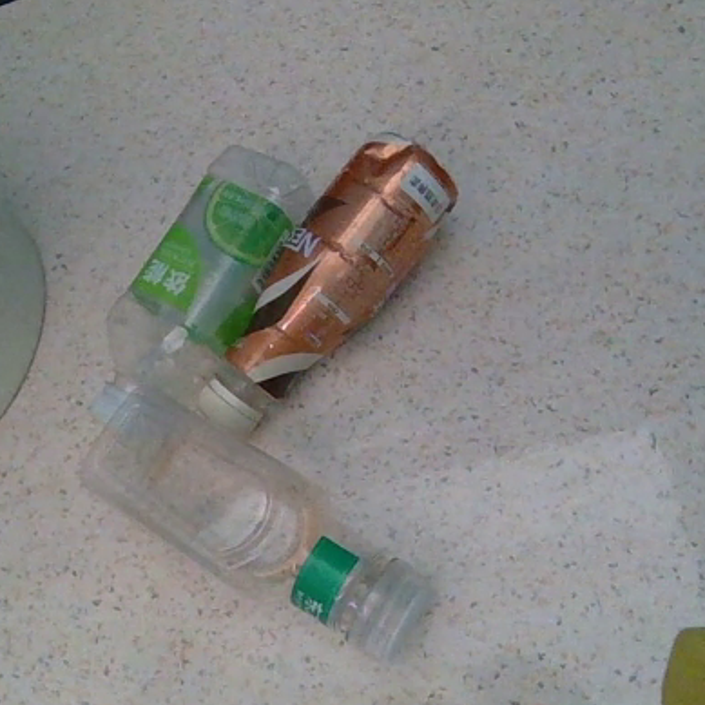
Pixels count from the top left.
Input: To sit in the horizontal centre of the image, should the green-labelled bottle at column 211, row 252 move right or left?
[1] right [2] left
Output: 1
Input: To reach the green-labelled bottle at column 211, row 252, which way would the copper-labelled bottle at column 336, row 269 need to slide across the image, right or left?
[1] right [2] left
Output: 2
